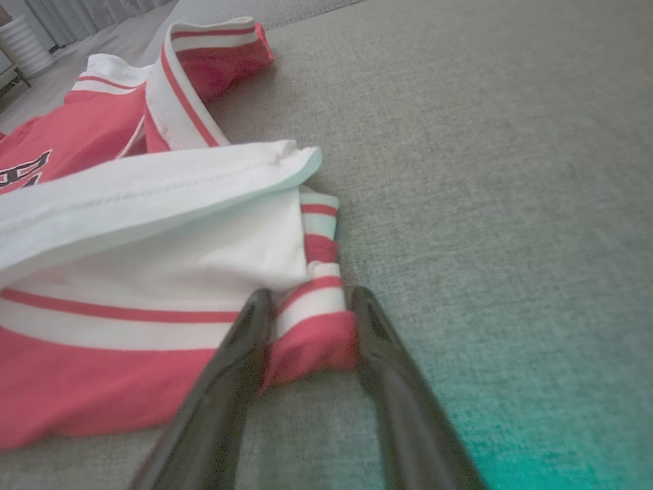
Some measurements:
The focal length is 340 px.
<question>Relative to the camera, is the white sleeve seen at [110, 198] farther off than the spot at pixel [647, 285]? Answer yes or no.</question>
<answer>Yes</answer>
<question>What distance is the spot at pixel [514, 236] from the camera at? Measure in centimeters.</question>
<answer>Approximately 10.0 centimeters</answer>
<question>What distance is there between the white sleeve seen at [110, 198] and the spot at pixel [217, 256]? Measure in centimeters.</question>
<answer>Approximately 4.1 centimeters</answer>
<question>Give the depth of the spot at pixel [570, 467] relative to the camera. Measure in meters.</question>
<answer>Approximately 0.067 meters</answer>
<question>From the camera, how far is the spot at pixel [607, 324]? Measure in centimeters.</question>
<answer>Approximately 8.2 centimeters</answer>
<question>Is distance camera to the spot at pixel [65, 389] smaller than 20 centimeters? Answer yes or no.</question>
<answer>Yes</answer>
